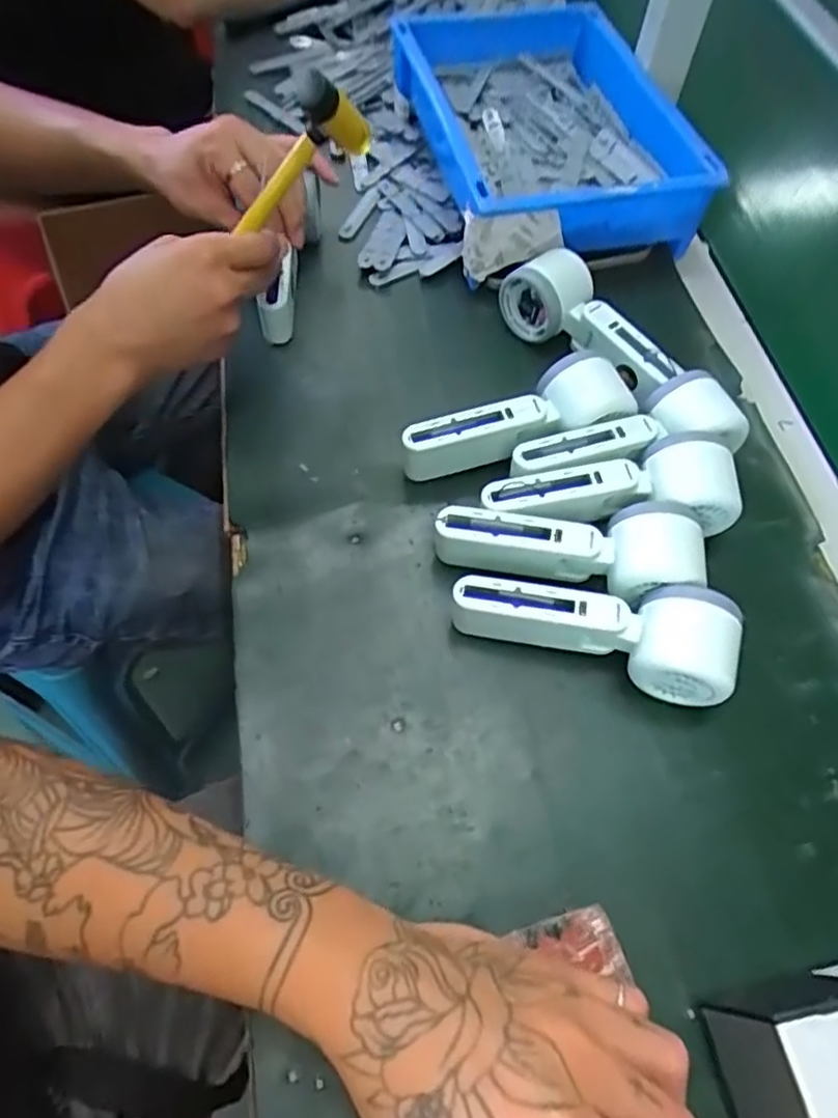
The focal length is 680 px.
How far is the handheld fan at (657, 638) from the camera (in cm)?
40.9
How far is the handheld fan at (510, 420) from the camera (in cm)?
48.0
